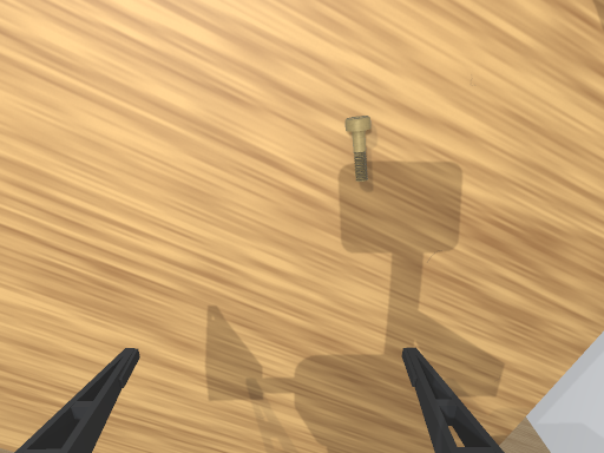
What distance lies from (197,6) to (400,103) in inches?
3.77

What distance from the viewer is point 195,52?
16.2 cm

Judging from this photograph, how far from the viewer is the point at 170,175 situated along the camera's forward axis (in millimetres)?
181

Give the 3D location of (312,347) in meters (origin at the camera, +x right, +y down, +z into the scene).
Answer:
(0.006, 0.071, 0.221)

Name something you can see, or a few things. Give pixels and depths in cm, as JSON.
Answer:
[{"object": "bolt", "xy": [359, 144], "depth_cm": 17.0}]

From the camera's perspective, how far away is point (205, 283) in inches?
8.01

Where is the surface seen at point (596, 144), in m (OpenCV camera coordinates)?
(0.142, -0.039, 0.182)

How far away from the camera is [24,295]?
203mm

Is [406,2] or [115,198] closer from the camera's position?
[406,2]

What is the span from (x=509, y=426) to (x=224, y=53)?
281 mm

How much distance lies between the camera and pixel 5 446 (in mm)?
242

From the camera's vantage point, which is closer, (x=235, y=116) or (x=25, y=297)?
(x=235, y=116)

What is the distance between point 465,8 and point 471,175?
0.239 ft

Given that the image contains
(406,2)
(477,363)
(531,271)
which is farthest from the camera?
(477,363)

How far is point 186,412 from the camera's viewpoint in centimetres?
23.6

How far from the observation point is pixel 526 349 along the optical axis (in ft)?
0.744

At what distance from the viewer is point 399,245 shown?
7.82 inches

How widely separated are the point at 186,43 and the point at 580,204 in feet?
0.673
